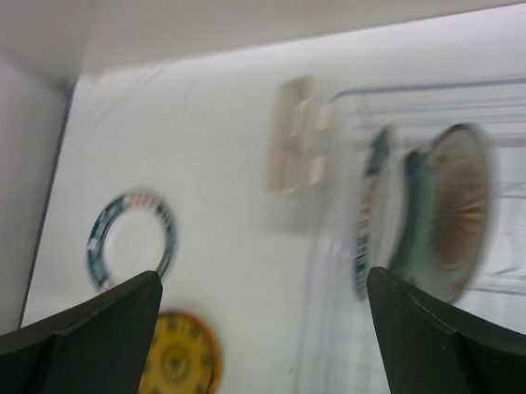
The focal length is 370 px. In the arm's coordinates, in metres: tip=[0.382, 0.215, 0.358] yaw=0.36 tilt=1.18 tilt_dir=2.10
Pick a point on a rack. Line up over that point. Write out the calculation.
Rack: at (518, 291)
Spot straight below the gripper: (377, 311)
Offset right in the picture ≈ 0.151 m
Offset up in the picture ≈ 0.016 m
Picture right, in the arm's axes = (cos(yaw), sin(yaw)) = (cos(0.36), sin(0.36)) = (0.936, 0.352)
Picture up, in the arm's axes = (-sin(yaw), cos(yaw)) = (-0.352, 0.936)
Move = offset right * picture right + offset up * picture up = 0.151 * (0.936, 0.352) + 0.016 * (-0.352, 0.936) = (0.136, 0.068) m
Goal = tip + move = (0.382, 0.215) + (0.136, 0.068) = (0.518, 0.283) m
Length of the move = sqrt(0.136^2 + 0.068^2) = 0.152 m
Lined up before moving (within 0.02 m)? 0.152 >= 0.02, so no
